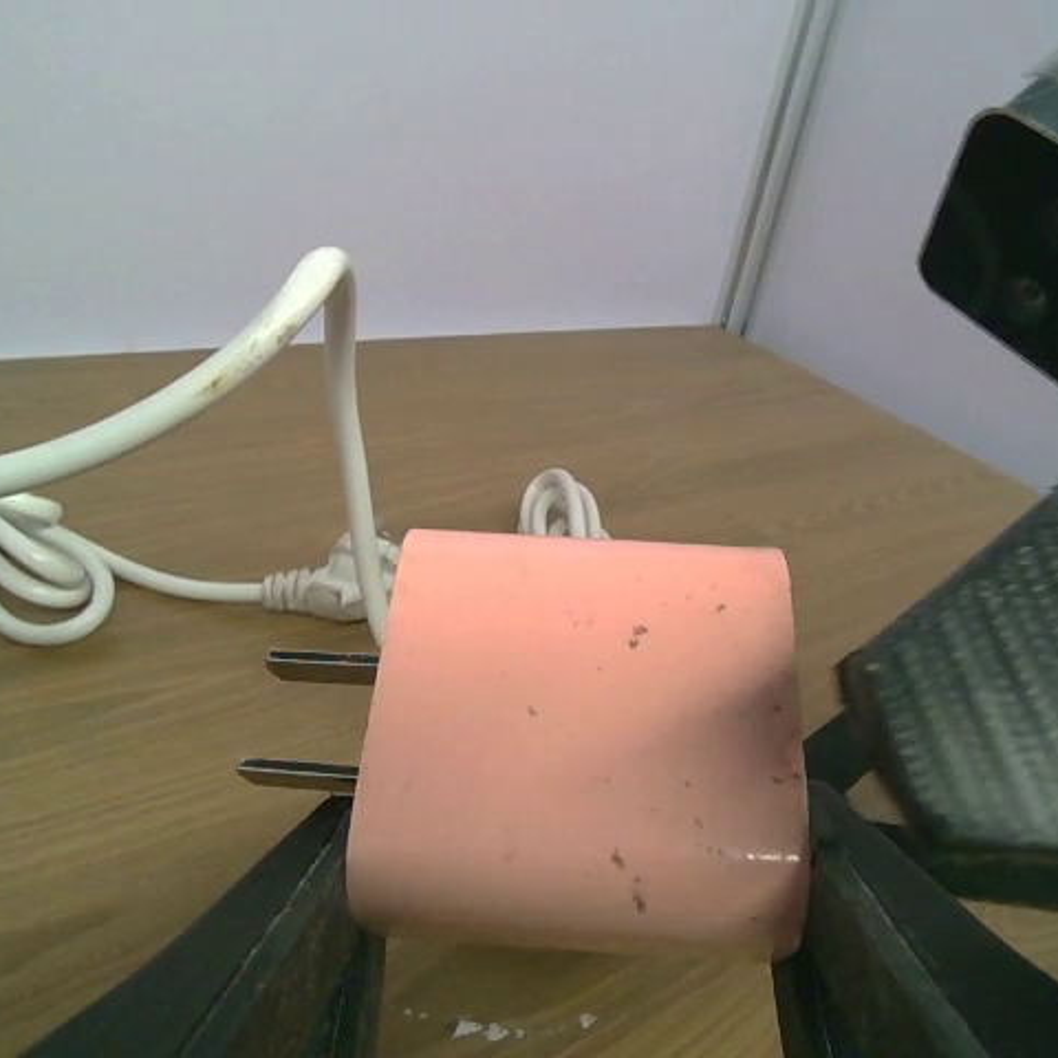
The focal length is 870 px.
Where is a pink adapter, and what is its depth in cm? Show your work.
Position in the image: (583, 765)
Opposite edges: (369, 732), (800, 756)
Size in the image = sqrt((800 - 369)**2 + (756 - 732)**2) = 432 px
Physical size ~ 4.0 cm
Depth = focal length * physical size / size in the image = 870 * 4.0 / 432 = 8.1 cm
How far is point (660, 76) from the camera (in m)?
0.65
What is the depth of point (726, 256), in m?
0.80
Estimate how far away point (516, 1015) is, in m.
0.22
